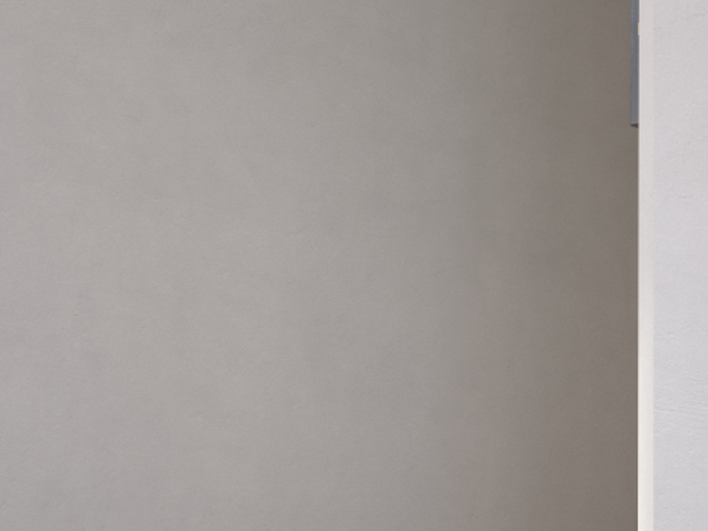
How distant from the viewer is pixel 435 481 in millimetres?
3285

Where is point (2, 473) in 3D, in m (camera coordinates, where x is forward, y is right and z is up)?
(2.55, -0.66, -0.39)

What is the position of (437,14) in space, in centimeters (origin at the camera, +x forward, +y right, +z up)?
(341, 21, 64)

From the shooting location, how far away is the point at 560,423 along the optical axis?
3.60 metres

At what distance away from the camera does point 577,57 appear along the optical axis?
376 centimetres

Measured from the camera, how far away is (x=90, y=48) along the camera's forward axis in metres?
2.73

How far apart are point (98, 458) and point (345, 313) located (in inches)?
28.2

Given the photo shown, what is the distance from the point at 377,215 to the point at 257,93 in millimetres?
437

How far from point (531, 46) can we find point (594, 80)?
263 mm

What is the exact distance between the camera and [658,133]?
6.10 ft

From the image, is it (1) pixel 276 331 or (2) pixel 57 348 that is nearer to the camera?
(2) pixel 57 348

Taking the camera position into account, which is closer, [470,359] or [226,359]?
[226,359]

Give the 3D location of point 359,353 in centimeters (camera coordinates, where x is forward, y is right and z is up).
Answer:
(316, 1, -20)

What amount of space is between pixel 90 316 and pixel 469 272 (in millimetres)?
1089

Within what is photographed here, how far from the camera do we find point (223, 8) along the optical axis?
9.73 feet

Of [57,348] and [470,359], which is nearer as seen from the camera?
[57,348]

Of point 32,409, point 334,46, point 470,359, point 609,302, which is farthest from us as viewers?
point 609,302

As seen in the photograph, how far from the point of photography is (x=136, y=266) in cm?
277

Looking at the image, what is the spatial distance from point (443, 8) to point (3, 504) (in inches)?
65.5

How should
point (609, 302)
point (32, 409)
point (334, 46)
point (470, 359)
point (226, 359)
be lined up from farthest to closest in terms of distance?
point (609, 302) > point (470, 359) > point (334, 46) > point (226, 359) > point (32, 409)

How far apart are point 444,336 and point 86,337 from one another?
1.00 metres

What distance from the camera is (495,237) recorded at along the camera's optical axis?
349 cm

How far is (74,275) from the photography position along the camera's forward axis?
8.78ft
